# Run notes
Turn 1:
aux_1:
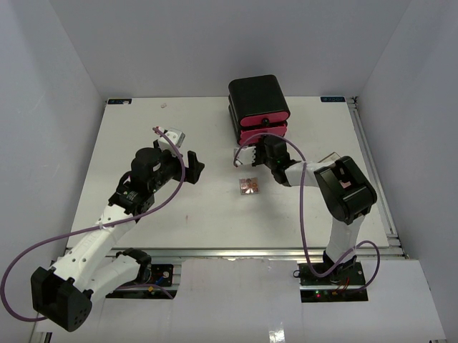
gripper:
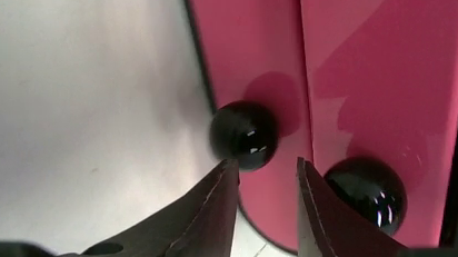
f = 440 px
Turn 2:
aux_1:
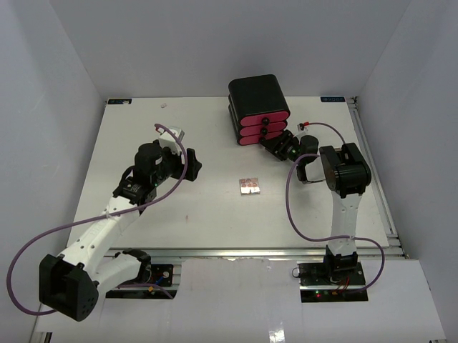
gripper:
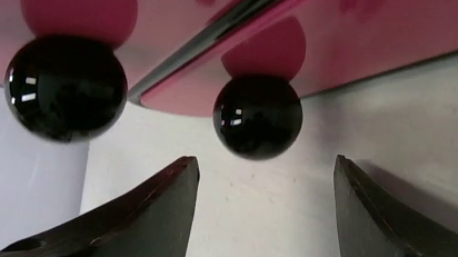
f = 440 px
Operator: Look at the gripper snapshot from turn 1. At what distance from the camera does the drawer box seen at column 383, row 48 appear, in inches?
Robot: The depth is 5.3 inches.
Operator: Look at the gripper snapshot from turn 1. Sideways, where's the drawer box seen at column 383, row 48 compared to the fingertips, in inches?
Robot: Roughly 1.5 inches right.
